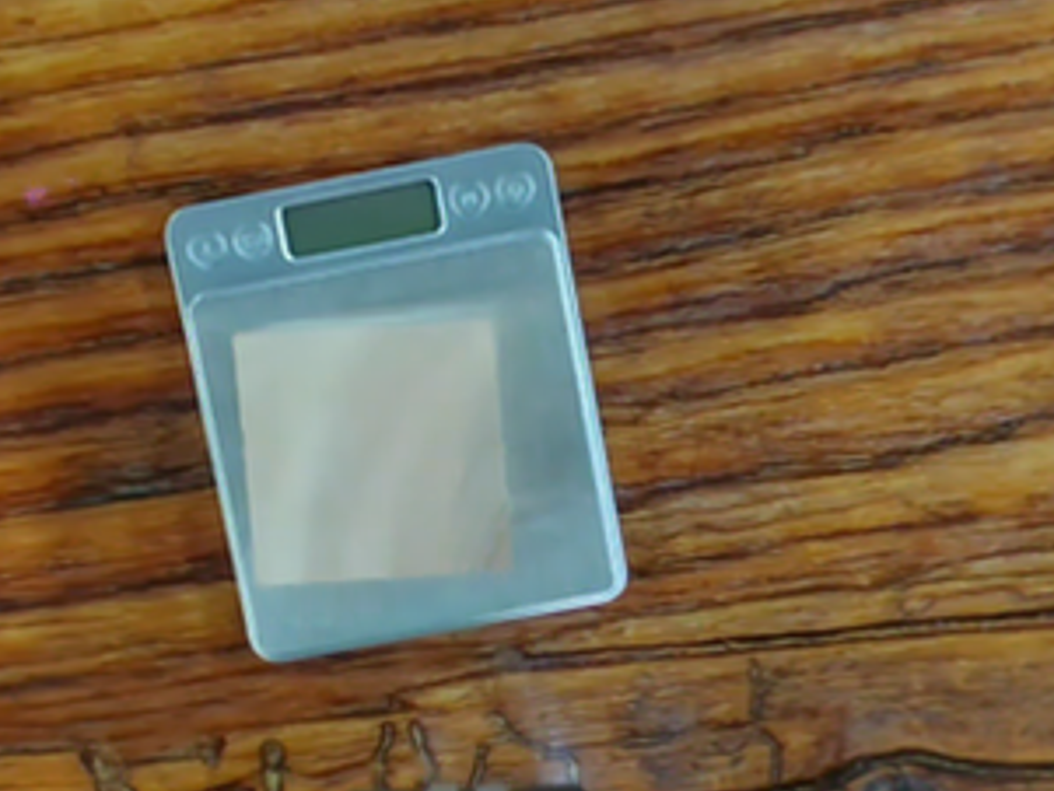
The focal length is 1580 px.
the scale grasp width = 104 millimetres.
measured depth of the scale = 423 millimetres.
